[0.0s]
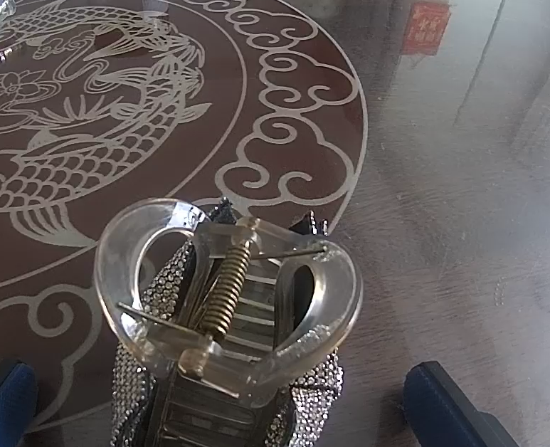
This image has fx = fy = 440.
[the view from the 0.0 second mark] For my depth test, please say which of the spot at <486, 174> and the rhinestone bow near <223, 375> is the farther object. The spot at <486, 174>
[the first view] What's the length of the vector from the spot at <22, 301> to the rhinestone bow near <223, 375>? 8.4 cm
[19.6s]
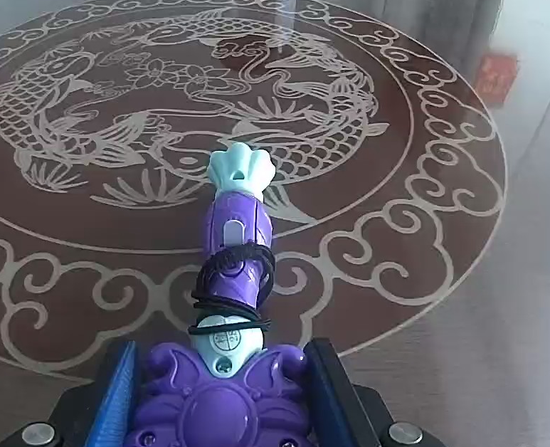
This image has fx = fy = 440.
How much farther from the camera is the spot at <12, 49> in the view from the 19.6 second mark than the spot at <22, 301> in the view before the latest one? 13.7 cm
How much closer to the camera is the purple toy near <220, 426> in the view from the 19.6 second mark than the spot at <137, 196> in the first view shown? 6.5 cm
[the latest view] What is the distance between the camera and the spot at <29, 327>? 12.8 cm
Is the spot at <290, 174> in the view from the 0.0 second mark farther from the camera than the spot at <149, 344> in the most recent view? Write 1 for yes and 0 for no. 1
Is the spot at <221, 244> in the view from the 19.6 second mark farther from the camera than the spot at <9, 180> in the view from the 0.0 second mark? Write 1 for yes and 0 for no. 0
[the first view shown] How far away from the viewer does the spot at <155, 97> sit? 18.8 cm
